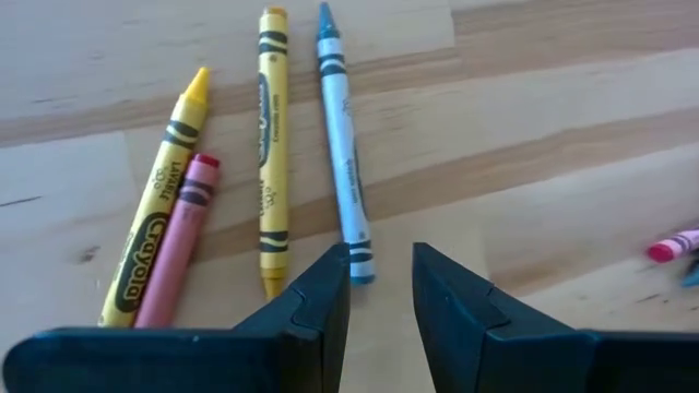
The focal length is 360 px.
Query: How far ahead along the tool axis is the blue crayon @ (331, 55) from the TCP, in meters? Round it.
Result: Close to 0.03 m.
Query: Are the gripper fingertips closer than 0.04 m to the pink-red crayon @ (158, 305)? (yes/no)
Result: No.
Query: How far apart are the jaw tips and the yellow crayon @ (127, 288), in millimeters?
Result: I'd put it at 74 mm.
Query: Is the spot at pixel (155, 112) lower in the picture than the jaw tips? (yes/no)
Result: No.
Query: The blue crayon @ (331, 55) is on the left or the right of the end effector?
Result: Left, judging by the image.
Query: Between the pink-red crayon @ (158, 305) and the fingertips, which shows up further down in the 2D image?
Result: In the 2D image, the pink-red crayon @ (158, 305) appears further down.
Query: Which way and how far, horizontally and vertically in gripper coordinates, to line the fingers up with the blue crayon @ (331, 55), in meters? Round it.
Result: Move the gripper 0.02 m left and 0.06 m up.
